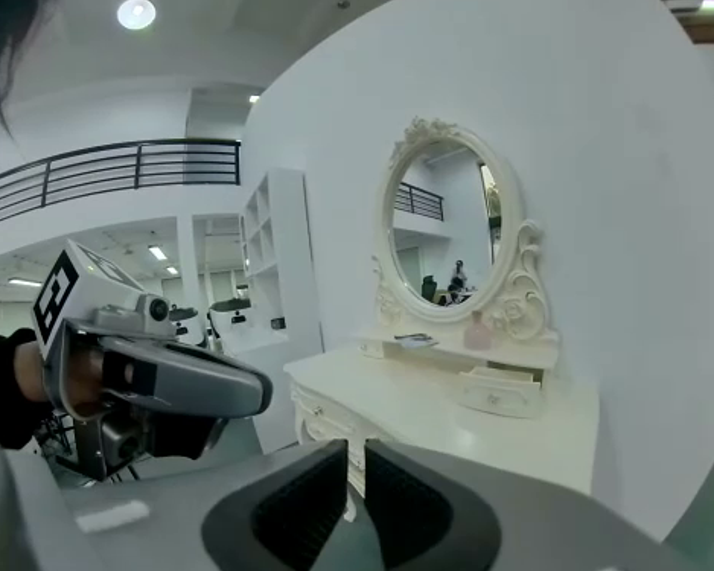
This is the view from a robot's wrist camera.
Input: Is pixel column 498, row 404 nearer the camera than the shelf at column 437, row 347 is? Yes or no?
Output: Yes.
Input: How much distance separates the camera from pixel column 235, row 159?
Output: Approx. 346.9 centimeters.
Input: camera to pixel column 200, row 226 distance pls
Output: Approx. 353.1 centimeters.
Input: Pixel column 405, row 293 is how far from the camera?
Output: Approx. 87.7 centimeters.
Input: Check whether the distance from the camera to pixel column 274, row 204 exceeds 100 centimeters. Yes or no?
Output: Yes.
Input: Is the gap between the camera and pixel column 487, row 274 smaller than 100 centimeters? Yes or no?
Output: Yes.
